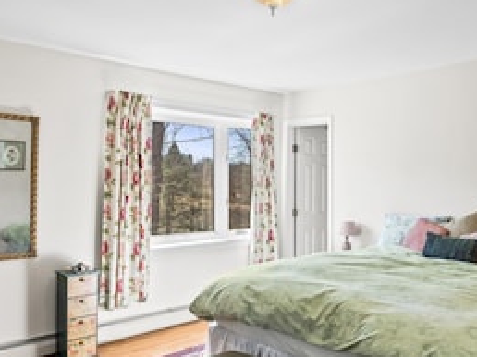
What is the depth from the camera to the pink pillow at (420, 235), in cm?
412.9
